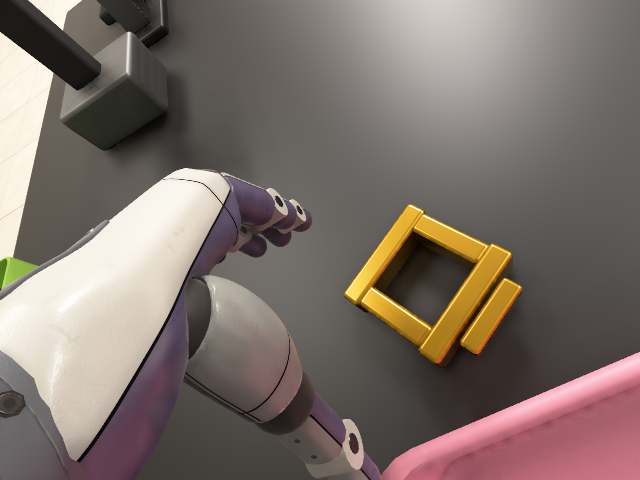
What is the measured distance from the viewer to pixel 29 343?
65 millimetres

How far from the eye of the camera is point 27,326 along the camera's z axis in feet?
0.22

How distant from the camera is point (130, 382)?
2.76 inches

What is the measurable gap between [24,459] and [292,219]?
152 millimetres

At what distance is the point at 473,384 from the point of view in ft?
0.86

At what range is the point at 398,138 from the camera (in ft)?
1.24

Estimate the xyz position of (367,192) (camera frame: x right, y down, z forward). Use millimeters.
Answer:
(46, -46, 366)

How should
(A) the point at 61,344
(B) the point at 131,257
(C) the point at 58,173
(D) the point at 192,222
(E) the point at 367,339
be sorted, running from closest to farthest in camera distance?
(A) the point at 61,344 → (B) the point at 131,257 → (D) the point at 192,222 → (E) the point at 367,339 → (C) the point at 58,173

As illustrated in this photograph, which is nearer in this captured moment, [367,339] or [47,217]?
[367,339]

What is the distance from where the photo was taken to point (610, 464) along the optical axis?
8.30 inches

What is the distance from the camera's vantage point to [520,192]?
0.30m

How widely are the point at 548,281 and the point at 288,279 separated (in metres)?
0.22

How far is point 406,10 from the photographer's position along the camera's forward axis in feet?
1.47

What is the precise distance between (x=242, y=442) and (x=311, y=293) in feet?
0.45

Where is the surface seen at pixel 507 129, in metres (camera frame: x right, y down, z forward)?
(0.165, -0.097, 0.330)

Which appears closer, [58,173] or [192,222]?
[192,222]

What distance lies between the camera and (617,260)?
25.6 cm

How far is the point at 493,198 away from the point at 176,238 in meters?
0.28

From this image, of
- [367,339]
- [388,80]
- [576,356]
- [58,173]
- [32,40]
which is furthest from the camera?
[58,173]

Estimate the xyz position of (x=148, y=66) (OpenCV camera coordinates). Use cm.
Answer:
(-26.6, -26.9, 58.1)

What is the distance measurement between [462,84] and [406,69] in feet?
0.23

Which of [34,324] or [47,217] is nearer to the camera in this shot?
[34,324]

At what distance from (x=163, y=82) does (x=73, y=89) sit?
13.1cm
